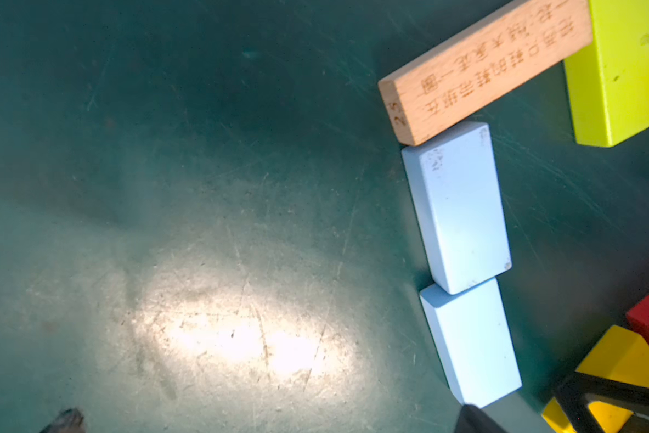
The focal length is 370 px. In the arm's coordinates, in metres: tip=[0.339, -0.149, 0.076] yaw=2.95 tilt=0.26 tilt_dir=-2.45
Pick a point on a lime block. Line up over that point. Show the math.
Lime block: pixel (622, 46)
Where the gripper would land: (248, 279)
Error right in the picture ≈ 0.140 m
Error up in the picture ≈ 0.084 m
Picture right, in the arm's axes = (cos(yaw), sin(yaw)) = (cos(2.95), sin(2.95)) = (-0.982, 0.190)
Picture up, in the arm's axes = (-sin(yaw), cos(yaw)) = (-0.190, -0.982)
Move = error right * picture right + error up * picture up = 0.140 * (-0.982, 0.190) + 0.084 * (-0.190, -0.982) = (-0.153, -0.056) m
New position = tip + move = (0.339, -0.149) + (-0.153, -0.056) = (0.186, -0.205) m
Distance to move = sqrt((-0.153)^2 + (-0.056)^2) = 0.163 m
Already lined up (within 0.02 m)? 0.163 >= 0.02, so no
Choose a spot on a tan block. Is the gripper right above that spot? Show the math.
Tan block: pixel (488, 57)
Where the gripper would land: (248, 279)
Error right in the picture ≈ 0.086 m
Error up in the picture ≈ 0.081 m
Picture right, in the arm's axes = (cos(yaw), sin(yaw)) = (cos(2.95), sin(2.95)) = (-0.982, 0.190)
Picture up, in the arm's axes = (-sin(yaw), cos(yaw)) = (-0.190, -0.982)
Move = error right * picture right + error up * picture up = 0.086 * (-0.982, 0.190) + 0.081 * (-0.190, -0.982) = (-0.100, -0.063) m
New position = tip + move = (0.339, -0.149) + (-0.100, -0.063) = (0.239, -0.212) m
Distance to move = sqrt((-0.100)^2 + (-0.063)^2) = 0.118 m
Lined up (within 0.02 m)? 0.118 >= 0.02, so no
